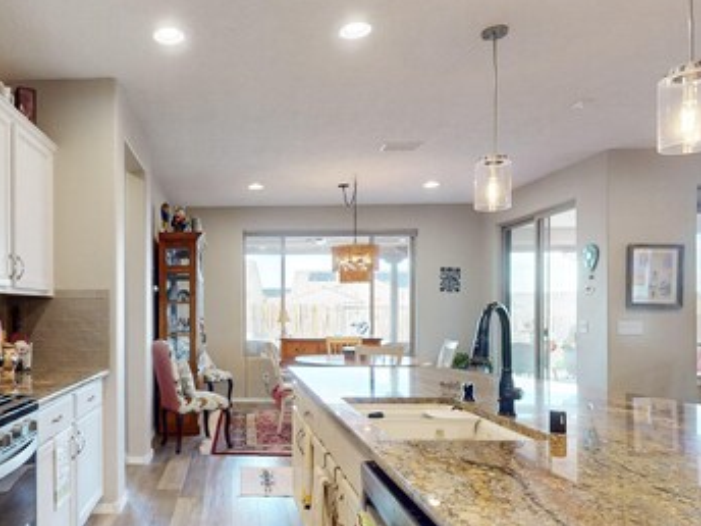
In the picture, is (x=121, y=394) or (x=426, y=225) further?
(x=426, y=225)

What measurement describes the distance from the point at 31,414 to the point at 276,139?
3087 millimetres

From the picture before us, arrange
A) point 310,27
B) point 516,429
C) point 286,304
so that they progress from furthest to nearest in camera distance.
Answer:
point 286,304 → point 310,27 → point 516,429

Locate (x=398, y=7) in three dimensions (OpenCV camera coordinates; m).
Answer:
(0.21, -1.18, 2.63)

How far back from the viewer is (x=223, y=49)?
2.97 meters

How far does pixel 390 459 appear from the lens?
3.77 feet

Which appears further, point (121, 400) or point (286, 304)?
point (286, 304)

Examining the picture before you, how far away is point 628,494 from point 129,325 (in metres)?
3.82

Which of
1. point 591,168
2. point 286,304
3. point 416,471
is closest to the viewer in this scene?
point 416,471

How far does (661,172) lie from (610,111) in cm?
135

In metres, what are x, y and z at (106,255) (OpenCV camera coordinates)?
(-1.48, -0.03, 3.18)

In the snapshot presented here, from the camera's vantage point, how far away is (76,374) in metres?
2.79

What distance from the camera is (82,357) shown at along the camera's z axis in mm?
3092

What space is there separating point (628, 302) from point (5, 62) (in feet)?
16.6

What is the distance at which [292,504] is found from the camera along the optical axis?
327 cm

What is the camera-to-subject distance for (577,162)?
5.45 m

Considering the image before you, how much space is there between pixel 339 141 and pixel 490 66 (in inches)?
63.2

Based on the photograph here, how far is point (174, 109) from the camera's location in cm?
378

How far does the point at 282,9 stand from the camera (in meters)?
2.61

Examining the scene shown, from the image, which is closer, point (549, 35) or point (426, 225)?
point (549, 35)

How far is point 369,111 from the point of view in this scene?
13.0 feet

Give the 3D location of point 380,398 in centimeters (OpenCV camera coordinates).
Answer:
(11, 52, 199)

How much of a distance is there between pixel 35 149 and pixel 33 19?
660mm
